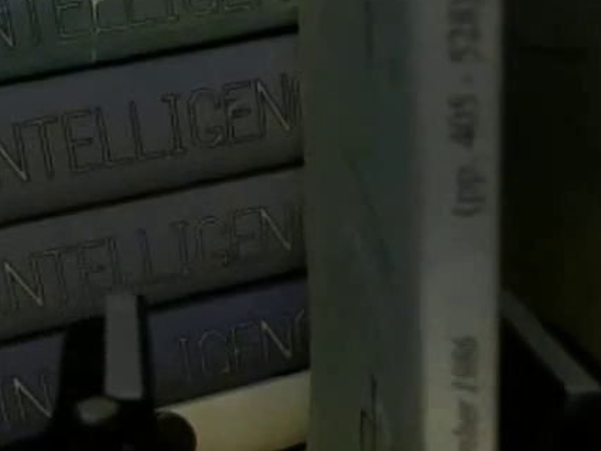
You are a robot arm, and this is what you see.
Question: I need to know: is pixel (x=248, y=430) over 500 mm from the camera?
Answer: no

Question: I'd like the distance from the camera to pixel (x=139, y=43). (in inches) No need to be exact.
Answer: Close to 11 in.

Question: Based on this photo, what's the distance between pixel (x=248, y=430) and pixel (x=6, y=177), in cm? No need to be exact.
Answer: About 12 cm apart.

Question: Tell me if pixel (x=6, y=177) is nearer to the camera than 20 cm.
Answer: no

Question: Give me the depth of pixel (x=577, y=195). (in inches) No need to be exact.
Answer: Somewhere near 7 in.

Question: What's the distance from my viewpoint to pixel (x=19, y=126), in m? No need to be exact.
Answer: The camera is 0.28 m from pixel (x=19, y=126).

